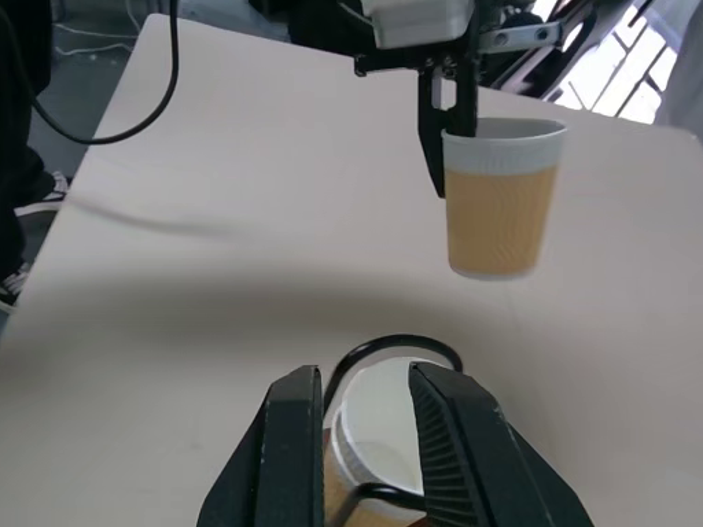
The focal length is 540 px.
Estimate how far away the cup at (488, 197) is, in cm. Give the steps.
True size ~ 5.7 cm
Opposite edges: (445, 197), (551, 197)
Size in pixels = 551 - 445 = 106 px
Depth = focal length * true size / size in pixels = 540 * 5.7 / 106 = 29.0 cm
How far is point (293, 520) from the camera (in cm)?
6.2
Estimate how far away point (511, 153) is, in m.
0.275
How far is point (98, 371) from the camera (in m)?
0.350
